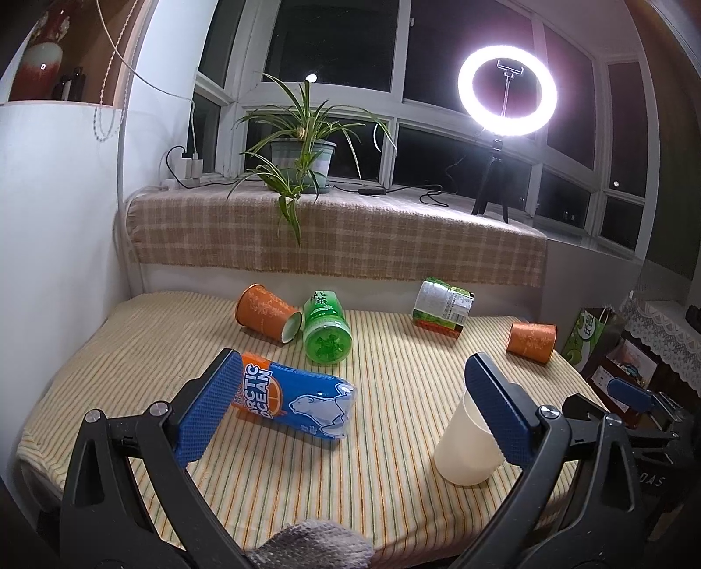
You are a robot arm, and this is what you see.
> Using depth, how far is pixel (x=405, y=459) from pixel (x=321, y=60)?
53.7 inches
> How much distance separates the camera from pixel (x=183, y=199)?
16.0 inches
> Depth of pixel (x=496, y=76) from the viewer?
18.1 inches
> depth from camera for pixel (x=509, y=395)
2.8 inches
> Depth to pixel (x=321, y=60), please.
36.1 inches
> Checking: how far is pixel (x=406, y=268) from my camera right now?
19.7 inches
